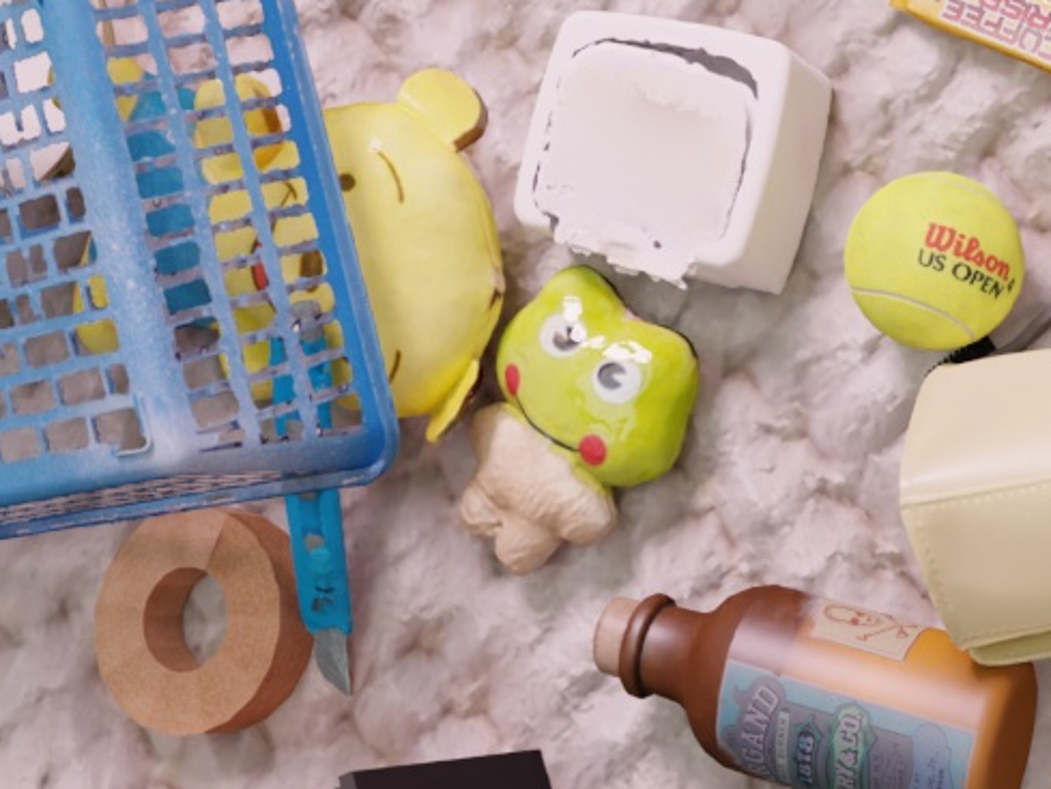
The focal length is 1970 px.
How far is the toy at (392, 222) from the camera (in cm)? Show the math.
Edge pixels: (426, 69), (426, 441)
Physical size: about 15.6 cm
Size in the image = 441 - 69 = 372 px
Distance from the camera = focal length * physical size / size in the image = 1970 * 15.6 / 372 = 82.6 cm
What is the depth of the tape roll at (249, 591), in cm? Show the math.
Edge pixels: (203, 509), (202, 735)
Physical size: about 9.5 cm
Size in the image = sqrt((203 - 202)^2 + (735 - 509)^2) = 226 px
Distance from the camera = focal length * physical size / size in the image = 1970 * 9.5 / 226 = 82.8 cm
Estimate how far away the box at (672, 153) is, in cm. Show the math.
Edge pixels: (533, 111), (817, 183)
Physical size: about 11.3 cm
Size in the image = sqrt((817 - 533)^2 + (183 - 111)^2) = 293 px
Distance from the camera = focal length * physical size / size in the image = 1970 * 11.3 / 293 = 76.0 cm
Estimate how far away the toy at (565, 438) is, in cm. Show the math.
Edge pixels: (678, 332), (502, 567)
Physical size: about 11.6 cm
Size in the image = sqrt((678 - 502)^2 + (567 - 332)^2) = 294 px
Distance from the camera = focal length * physical size / size in the image = 1970 * 11.6 / 294 = 77.7 cm
